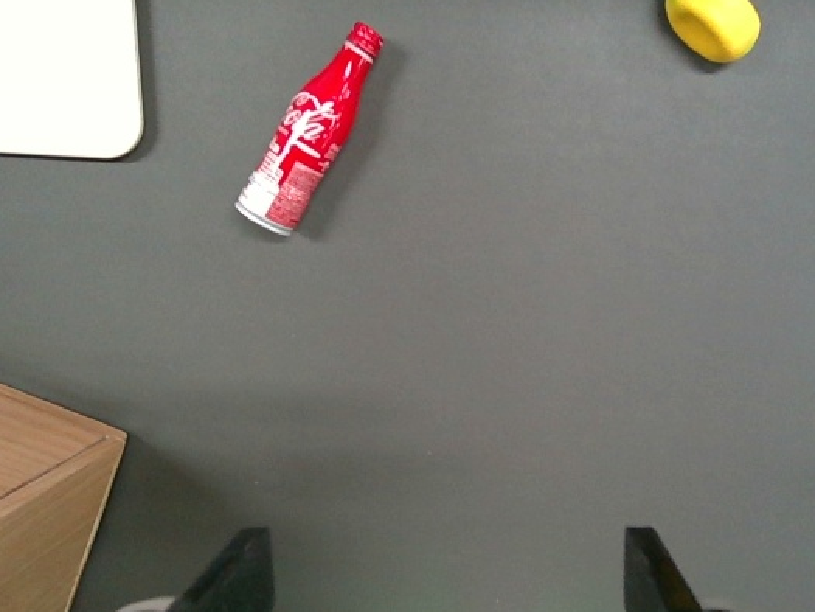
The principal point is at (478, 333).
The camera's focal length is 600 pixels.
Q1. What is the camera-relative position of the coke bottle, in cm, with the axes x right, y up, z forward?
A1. (-13.9, 16.4, 48.9)

